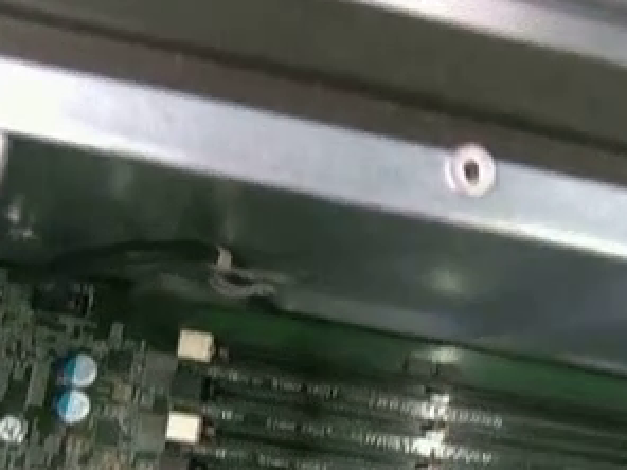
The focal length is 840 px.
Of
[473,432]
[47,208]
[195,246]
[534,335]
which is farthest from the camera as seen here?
[473,432]

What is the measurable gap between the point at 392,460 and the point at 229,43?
17.3cm

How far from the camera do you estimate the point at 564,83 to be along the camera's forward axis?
8.3 centimetres

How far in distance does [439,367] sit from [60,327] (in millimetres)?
103

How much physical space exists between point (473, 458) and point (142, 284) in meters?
0.102

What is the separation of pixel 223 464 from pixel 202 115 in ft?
0.512

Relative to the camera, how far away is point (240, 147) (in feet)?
0.251

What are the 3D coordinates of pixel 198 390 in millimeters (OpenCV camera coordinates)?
(-28, 38, 200)

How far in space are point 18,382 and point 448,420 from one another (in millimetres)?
116

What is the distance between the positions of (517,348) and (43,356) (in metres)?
0.126

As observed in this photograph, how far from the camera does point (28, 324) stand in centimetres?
20.9

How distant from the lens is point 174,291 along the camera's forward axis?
0.210 metres

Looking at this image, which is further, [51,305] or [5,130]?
[51,305]

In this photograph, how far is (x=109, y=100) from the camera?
0.074 m

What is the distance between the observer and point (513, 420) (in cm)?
23.8

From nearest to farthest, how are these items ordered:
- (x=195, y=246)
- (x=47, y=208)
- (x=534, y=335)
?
(x=47, y=208)
(x=195, y=246)
(x=534, y=335)

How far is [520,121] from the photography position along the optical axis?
83mm

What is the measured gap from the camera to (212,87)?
7.6 cm

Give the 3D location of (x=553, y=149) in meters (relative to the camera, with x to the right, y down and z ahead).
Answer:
(0.023, -0.008, 0.085)

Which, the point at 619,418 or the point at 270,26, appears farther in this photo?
the point at 619,418

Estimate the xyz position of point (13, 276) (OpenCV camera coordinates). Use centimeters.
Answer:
(-7.7, 1.0, 21.0)

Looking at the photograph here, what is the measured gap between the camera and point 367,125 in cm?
8.0
